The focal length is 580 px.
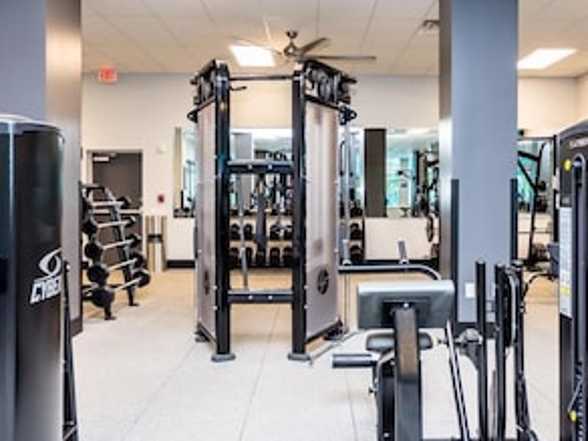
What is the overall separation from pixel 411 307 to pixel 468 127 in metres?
3.27

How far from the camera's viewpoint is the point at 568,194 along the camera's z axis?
2.42 m

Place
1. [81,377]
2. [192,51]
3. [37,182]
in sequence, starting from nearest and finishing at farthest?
[37,182] < [81,377] < [192,51]

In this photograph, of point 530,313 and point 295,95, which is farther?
point 530,313

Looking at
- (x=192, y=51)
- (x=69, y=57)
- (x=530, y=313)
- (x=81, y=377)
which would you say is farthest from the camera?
(x=192, y=51)

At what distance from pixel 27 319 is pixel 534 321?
5307 millimetres

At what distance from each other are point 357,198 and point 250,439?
716 centimetres

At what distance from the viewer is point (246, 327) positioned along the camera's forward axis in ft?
19.4

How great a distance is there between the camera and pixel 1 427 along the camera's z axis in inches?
87.0

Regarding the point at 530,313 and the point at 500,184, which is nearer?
the point at 500,184

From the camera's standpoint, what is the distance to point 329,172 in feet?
17.1

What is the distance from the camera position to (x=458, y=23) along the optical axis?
5.15 m

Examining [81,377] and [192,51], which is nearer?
[81,377]

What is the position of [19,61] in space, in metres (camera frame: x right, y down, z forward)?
(-2.30, -1.36, 4.96)

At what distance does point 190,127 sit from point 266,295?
6063mm

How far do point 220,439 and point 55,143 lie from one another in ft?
5.93

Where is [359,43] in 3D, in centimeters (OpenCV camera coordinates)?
(95, -252, 798)

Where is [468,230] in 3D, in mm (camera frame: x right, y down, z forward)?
(1608, 82, 5172)

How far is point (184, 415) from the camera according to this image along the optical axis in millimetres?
3608

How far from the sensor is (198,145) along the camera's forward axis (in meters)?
5.51

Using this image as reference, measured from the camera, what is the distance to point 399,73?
9.94 meters

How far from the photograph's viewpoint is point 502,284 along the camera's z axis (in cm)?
258

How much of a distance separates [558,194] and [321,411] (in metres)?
1.98
